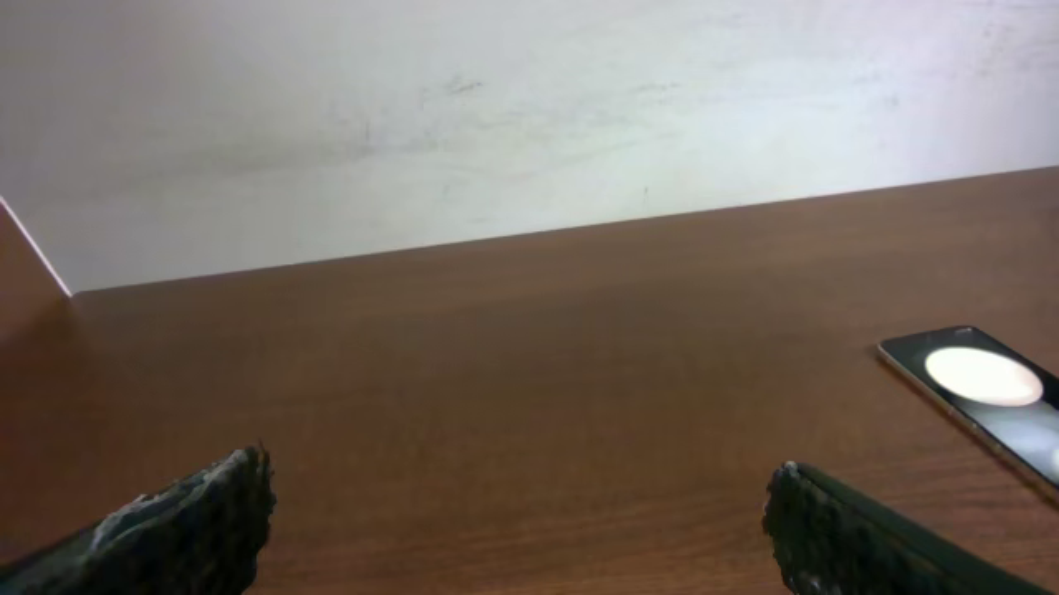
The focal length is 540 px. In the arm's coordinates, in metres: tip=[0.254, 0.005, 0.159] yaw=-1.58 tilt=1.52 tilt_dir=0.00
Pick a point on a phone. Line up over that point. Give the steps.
Phone: pixel (987, 385)
Going straight down, the gripper lands: below the image
Error right in the image: about 0.256 m
Error up in the image: about 0.190 m
Image right, in the arm's axes = (cos(yaw), sin(yaw)) = (cos(-1.58), sin(-1.58)) = (-0.009, -1.000)
Image up, in the arm's axes = (-sin(yaw), cos(yaw)) = (1.000, -0.009)
Move = error right * image right + error up * image up = 0.256 * (-0.009, -1.000) + 0.190 * (1.000, -0.009) = (0.188, -0.258) m
Goal = tip + move = (0.254, 0.005) + (0.188, -0.258) = (0.442, -0.253) m
Distance to move = sqrt(0.188^2 + (-0.258)^2) = 0.319 m
Lined up already (within 0.02 m)? 0.319 >= 0.02, so no
